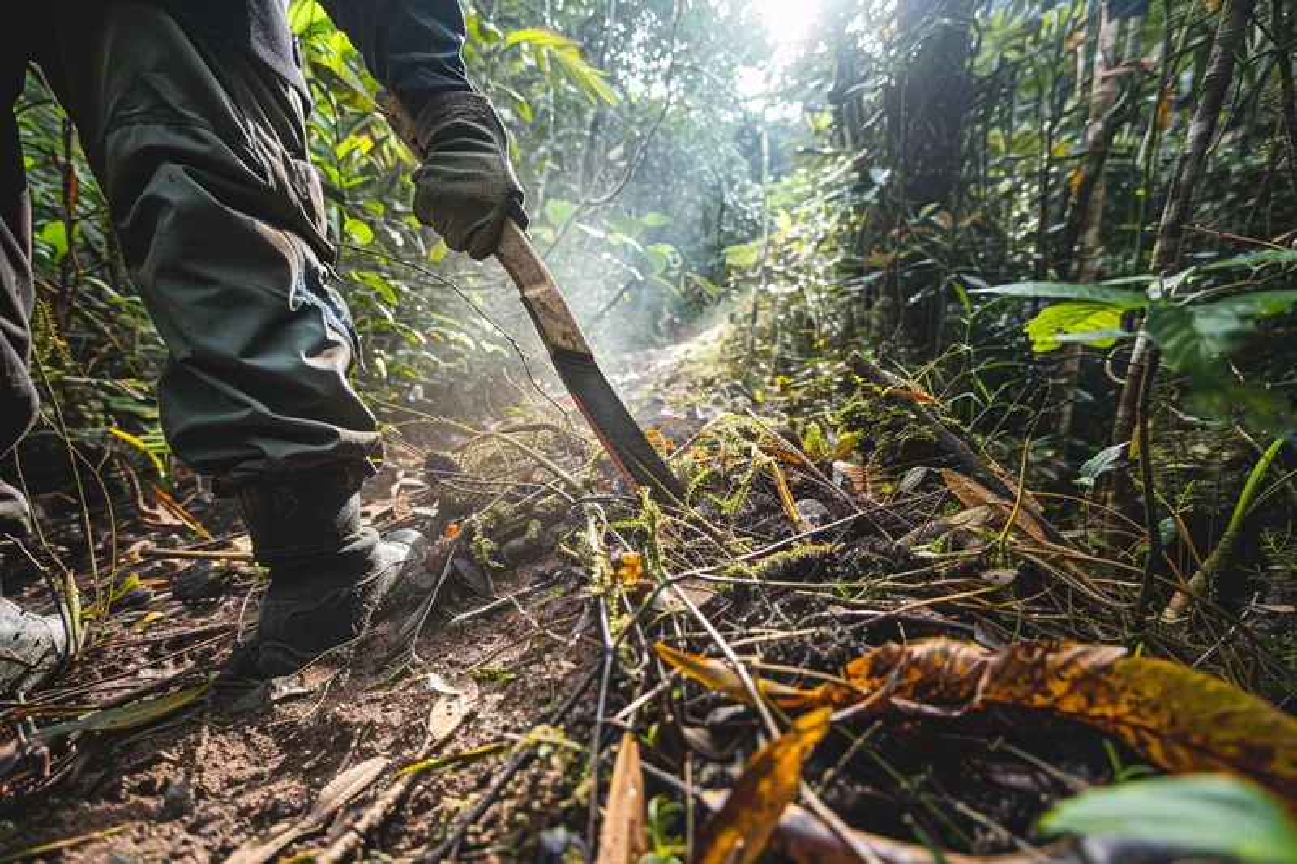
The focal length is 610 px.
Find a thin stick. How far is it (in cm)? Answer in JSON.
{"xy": [195, 555], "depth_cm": 77.7}
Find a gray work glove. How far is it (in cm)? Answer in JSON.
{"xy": [466, 174], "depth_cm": 70.7}
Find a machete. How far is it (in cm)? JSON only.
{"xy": [566, 346], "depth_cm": 66.5}
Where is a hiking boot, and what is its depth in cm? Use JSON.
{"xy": [318, 568], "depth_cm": 59.8}
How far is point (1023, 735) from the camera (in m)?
0.338
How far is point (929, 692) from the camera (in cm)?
35.0
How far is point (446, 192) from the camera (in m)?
0.709
